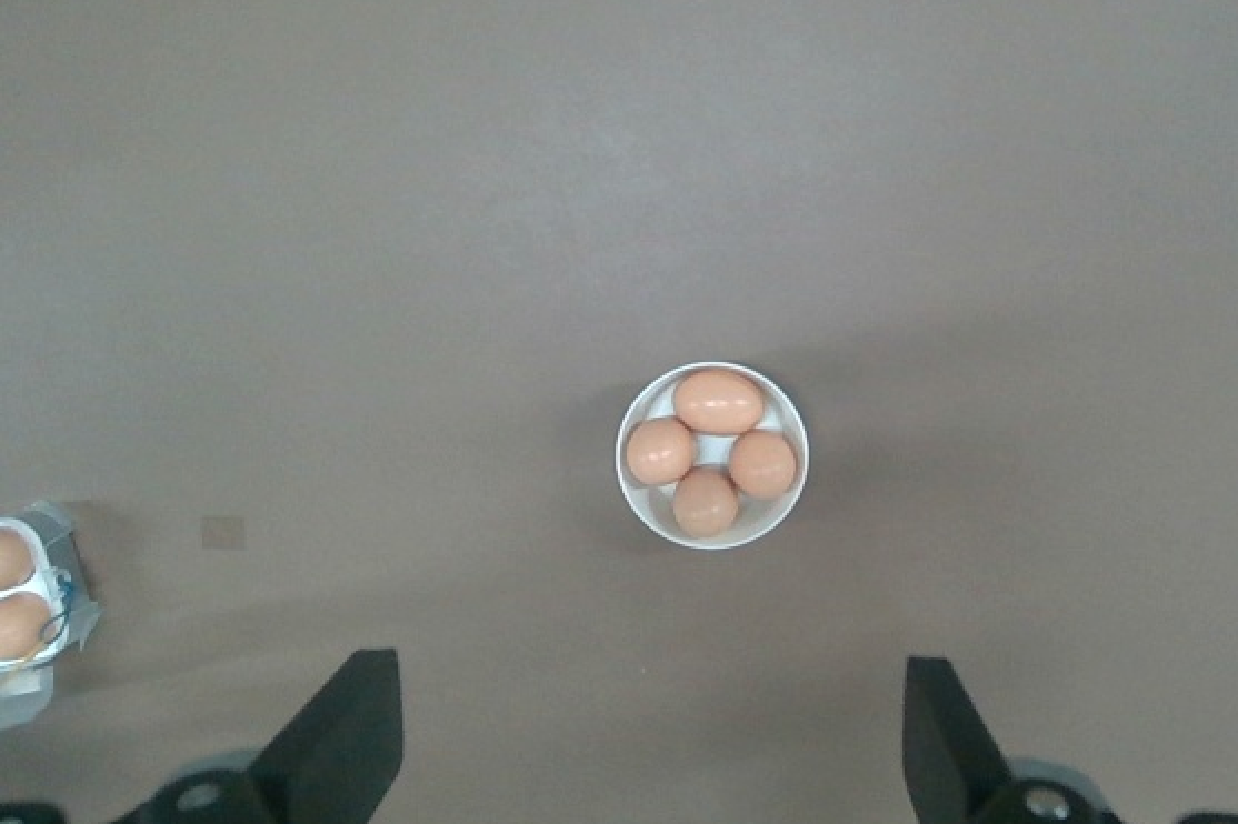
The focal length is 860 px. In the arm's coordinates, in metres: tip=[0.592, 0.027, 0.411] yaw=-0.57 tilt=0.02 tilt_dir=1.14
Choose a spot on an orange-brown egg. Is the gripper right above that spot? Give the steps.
Orange-brown egg: pixel (703, 503)
Where the gripper would land: (695, 400)
Offset right in the picture ≈ 0.005 m
Offset up in the picture ≈ -0.063 m
Picture right, in the arm's axes = (cos(yaw), sin(yaw)) = (cos(-0.57), sin(-0.57)) = (0.842, -0.540)
Picture up, in the arm's axes = (-sin(yaw), cos(yaw)) = (0.540, 0.842)
Move = offset right × picture right + offset up × picture up = 0.005 × (0.842, -0.540) + (-0.063) × (0.540, 0.842) = (-0.030, -0.056) m
New position = tip + move = (0.592, 0.027) + (-0.030, -0.056) = (0.562, -0.029) m
Length of the move = √((-0.030)² + (-0.056)²) = 0.064 m
Lined up (within 0.02 m)? 0.064 ≥ 0.02, so no
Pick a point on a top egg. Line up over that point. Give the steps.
Top egg: pixel (719, 403)
Where the gripper would land: (695, 400)
Offset right in the picture ≈ 0.015 m
Offset up in the picture ≈ -0.002 m
Picture right, in the arm's axes = (cos(yaw), sin(yaw)) = (cos(-0.57), sin(-0.57)) = (0.842, -0.540)
Picture up, in the arm's axes = (-sin(yaw), cos(yaw)) = (0.540, 0.842)
Move = offset right × picture right + offset up × picture up = 0.015 × (0.842, -0.540) + (-0.002) × (0.540, 0.842) = (0.012, -0.010) m
New position = tip + move = (0.592, 0.027) + (0.012, -0.010) = (0.604, 0.017) m
Length of the move = √(0.012² + (-0.010)²) = 0.016 m
Already lined up (within 0.02 m)? 0.016 < 0.02, so yes
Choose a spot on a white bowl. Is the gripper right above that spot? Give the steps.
White bowl: pixel (650, 503)
Where the gripper would land: (695, 400)
Offset right in the picture ≈ -0.029 m
Offset up in the picture ≈ -0.066 m
Picture right, in the arm's axes = (cos(yaw), sin(yaw)) = (cos(-0.57), sin(-0.57)) = (0.842, -0.540)
Picture up, in the arm's axes = (-sin(yaw), cos(yaw)) = (0.540, 0.842)
Move = offset right × picture right + offset up × picture up = -0.029 × (0.842, -0.540) + (-0.066) × (0.540, 0.842) = (-0.060, -0.040) m
New position = tip + move = (0.592, 0.027) + (-0.060, -0.040) = (0.532, -0.013) m
Length of the move = √((-0.060)² + (-0.040)²) = 0.072 m
Lined up (within 0.02 m)? 0.072 ≥ 0.02, so no
